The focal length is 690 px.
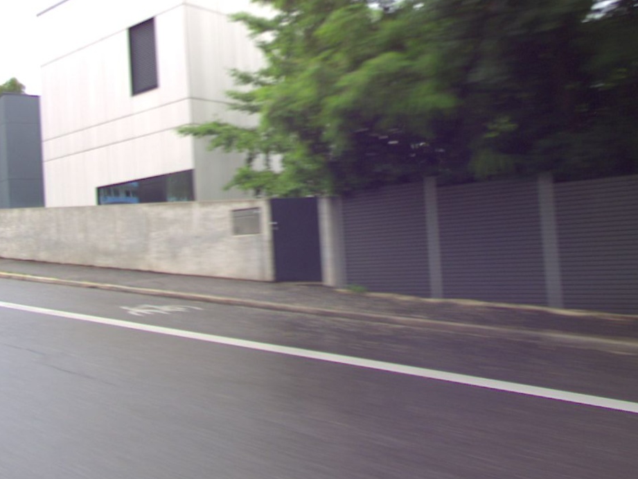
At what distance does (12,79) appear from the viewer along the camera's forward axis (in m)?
27.2

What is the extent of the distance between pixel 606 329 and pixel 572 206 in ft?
6.46

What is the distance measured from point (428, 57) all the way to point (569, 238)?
2957 mm

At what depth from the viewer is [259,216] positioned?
41.9ft

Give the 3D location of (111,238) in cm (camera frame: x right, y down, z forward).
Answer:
(-474, -3, 1575)

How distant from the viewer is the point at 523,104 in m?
10.7

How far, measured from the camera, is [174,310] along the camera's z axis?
10650 millimetres

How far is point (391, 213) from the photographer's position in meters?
10.9

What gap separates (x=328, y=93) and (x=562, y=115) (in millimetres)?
3177

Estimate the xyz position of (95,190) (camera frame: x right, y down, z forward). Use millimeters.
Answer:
(-6232, -1328, 19116)

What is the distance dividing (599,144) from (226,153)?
398 inches

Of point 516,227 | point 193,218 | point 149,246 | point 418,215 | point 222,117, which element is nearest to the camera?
point 516,227

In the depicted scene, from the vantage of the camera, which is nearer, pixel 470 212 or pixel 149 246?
pixel 470 212

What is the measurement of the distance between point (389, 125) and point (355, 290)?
2650mm

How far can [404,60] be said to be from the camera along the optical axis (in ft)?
28.0

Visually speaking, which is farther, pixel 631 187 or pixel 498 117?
pixel 498 117

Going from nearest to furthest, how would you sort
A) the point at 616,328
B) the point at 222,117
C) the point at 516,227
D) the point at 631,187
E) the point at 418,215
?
1. the point at 616,328
2. the point at 631,187
3. the point at 516,227
4. the point at 418,215
5. the point at 222,117

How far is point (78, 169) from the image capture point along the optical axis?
19.6 m

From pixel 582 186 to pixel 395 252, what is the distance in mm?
3062

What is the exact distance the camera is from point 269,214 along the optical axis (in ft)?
40.9

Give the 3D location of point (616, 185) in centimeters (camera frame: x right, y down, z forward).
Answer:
(375, -67, 874)

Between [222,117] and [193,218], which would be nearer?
[193,218]

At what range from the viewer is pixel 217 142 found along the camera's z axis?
48.5 ft
